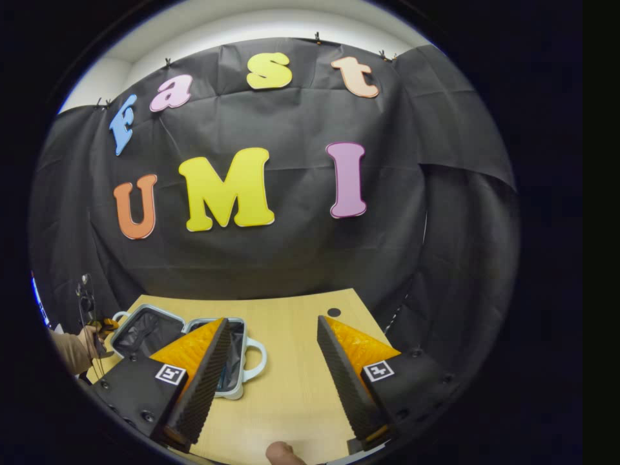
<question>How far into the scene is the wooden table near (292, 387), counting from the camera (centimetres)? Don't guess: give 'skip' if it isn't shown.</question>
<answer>The picture puts the wooden table near (292, 387) at a depth of 43.5 centimeters.</answer>
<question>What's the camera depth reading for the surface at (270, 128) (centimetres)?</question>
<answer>The surface at (270, 128) sits 69.6 centimeters from the camera.</answer>
